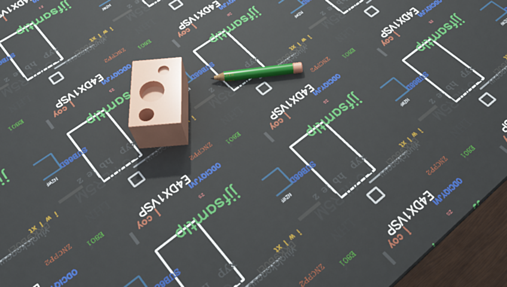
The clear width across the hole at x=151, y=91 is 2.9 centimeters.
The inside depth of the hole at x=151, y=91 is 1.1 centimeters.
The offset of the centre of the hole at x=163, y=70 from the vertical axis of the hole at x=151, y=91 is 3.1 centimeters.
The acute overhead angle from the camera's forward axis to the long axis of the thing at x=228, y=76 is 89 degrees.
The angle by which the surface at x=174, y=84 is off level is 0 degrees.
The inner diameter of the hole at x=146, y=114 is 1.7 centimeters.
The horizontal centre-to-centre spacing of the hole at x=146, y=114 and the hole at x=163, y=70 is 6.2 centimeters.
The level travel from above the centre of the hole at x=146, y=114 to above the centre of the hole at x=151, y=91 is 3.1 centimeters.
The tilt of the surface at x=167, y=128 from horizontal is 90 degrees.
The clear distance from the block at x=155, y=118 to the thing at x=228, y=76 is 2.9 centimeters.
